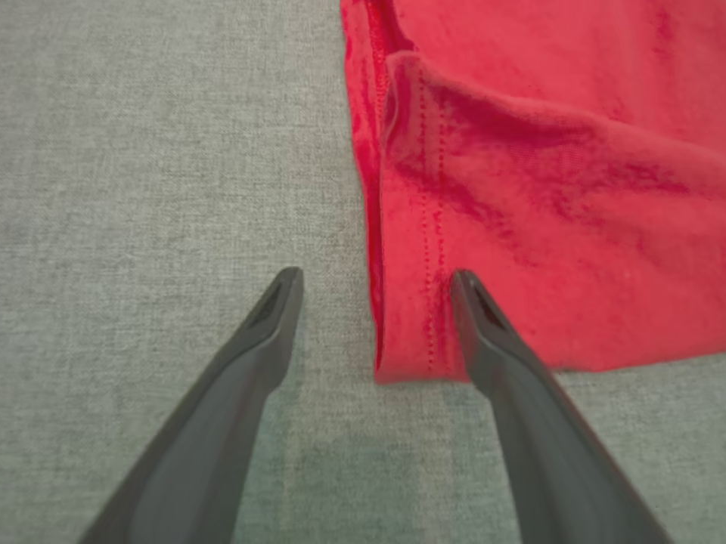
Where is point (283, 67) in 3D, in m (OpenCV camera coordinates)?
(-0.032, -0.081, 0.143)

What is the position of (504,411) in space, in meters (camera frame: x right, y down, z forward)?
(0.029, 0.028, 0.075)

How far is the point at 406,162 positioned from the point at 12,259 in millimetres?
126

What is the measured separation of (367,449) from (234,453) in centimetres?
5.2

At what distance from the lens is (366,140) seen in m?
0.130

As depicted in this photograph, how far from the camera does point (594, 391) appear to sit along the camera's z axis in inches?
4.66

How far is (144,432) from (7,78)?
0.142 metres

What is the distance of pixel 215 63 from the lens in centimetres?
14.1

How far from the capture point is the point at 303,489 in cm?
10.4

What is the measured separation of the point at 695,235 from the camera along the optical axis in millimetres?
120

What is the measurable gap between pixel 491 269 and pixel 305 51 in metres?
0.114

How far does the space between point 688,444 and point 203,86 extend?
211 millimetres

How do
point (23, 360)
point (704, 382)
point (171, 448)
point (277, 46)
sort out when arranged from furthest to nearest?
point (277, 46) → point (704, 382) → point (23, 360) → point (171, 448)

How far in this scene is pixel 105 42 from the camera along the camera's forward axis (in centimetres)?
14.1

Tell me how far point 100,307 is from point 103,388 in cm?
2.3

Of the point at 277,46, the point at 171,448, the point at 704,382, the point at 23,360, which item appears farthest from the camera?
the point at 277,46

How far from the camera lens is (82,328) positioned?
0.350 ft

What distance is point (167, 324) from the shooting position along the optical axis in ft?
0.359

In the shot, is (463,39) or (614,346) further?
(463,39)

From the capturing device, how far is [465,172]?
11.7 cm

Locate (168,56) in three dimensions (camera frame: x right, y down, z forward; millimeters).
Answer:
(-77, -85, 140)

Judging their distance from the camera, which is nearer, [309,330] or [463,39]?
[309,330]

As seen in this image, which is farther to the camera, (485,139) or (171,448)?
(485,139)
